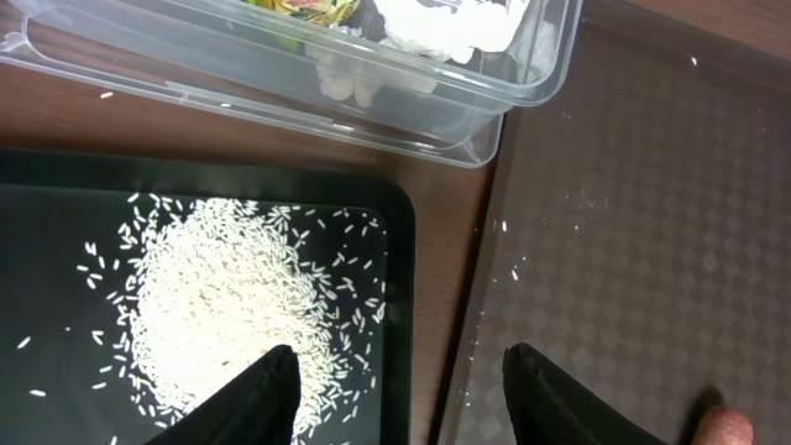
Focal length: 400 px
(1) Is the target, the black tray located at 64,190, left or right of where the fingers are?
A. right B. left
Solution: B
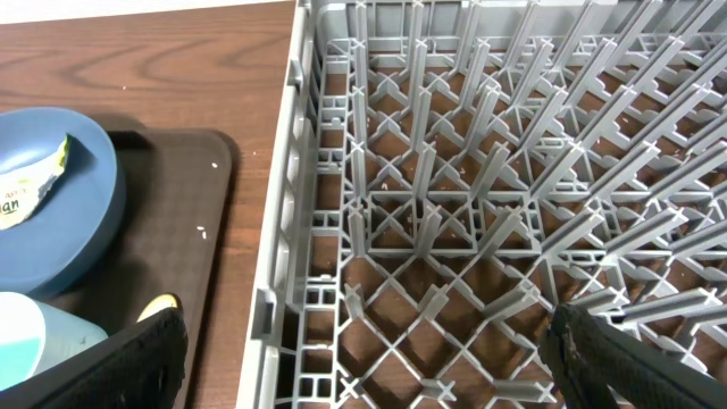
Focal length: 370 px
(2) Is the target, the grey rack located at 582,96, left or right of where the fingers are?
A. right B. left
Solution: A
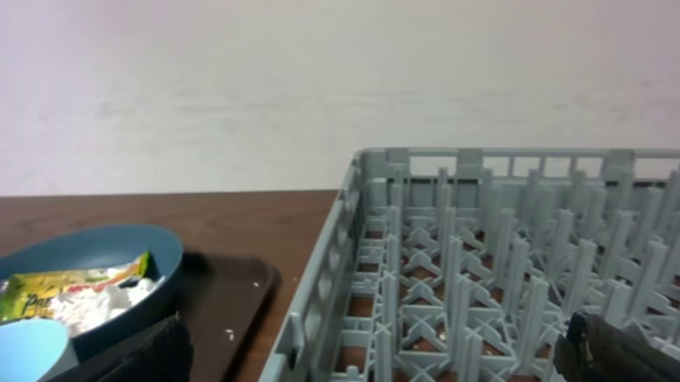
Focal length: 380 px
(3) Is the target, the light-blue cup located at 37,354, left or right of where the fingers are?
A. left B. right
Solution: A
